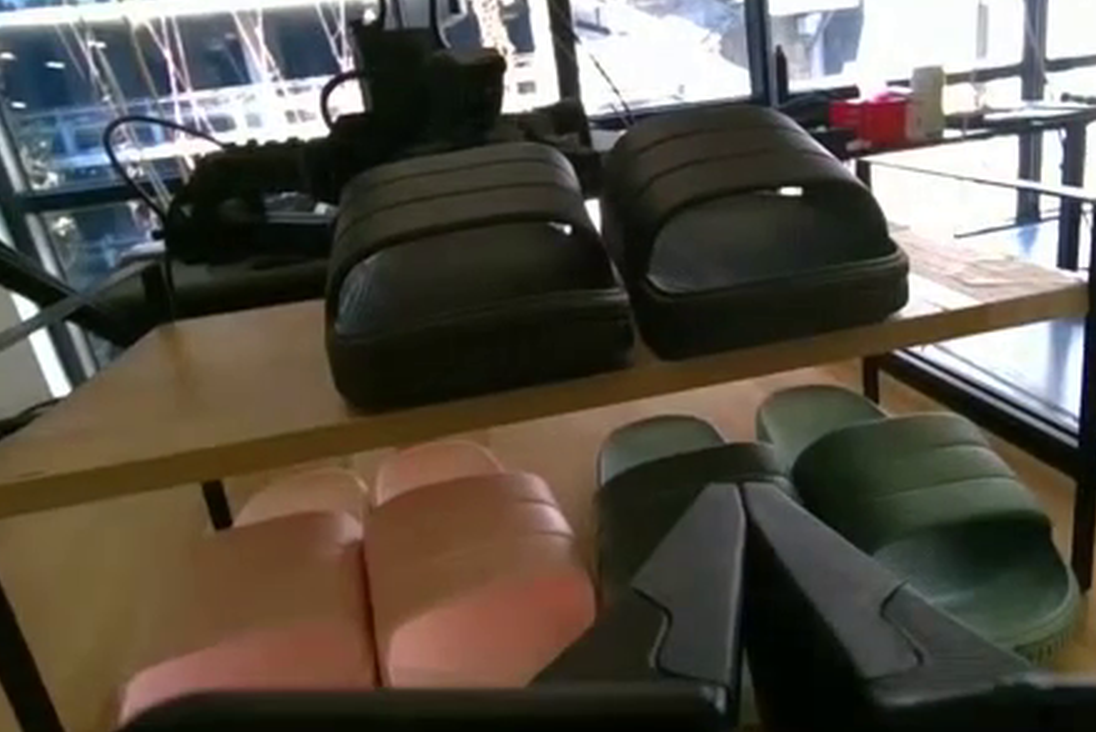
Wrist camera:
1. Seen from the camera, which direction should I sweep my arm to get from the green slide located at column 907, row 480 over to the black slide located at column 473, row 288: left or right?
left
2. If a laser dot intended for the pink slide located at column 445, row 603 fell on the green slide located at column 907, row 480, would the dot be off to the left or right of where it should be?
right
